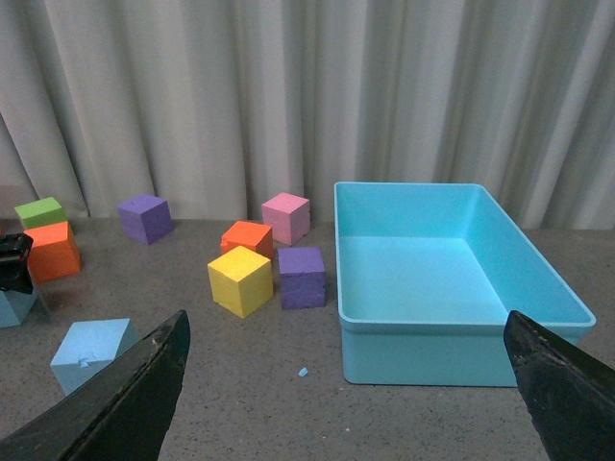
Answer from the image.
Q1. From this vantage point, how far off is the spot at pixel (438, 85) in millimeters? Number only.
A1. 611

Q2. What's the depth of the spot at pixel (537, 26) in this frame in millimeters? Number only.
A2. 561

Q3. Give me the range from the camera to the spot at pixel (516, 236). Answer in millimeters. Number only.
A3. 492

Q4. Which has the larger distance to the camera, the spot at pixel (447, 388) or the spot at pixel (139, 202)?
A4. spot at pixel (139, 202)

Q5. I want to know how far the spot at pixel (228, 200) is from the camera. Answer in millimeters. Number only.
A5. 727

